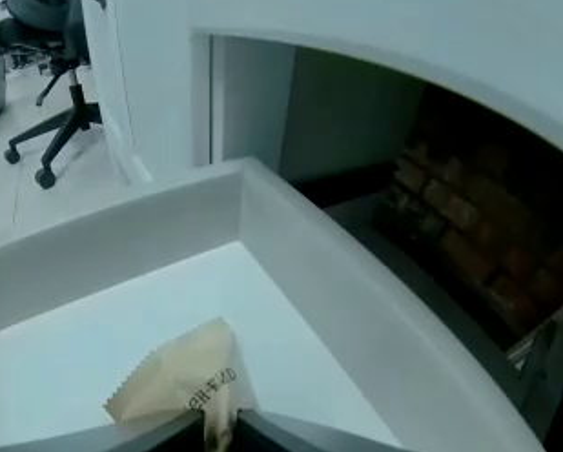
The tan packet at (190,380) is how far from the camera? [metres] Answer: Around 0.099 metres.
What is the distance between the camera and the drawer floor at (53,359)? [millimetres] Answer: Looks like 107 millimetres.
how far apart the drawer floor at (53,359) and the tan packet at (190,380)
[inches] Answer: Approximately 3.5 inches.
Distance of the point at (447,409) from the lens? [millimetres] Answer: The camera is 95 millimetres from the point at (447,409).
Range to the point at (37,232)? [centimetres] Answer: 10.8 centimetres.
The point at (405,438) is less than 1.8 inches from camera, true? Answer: No.
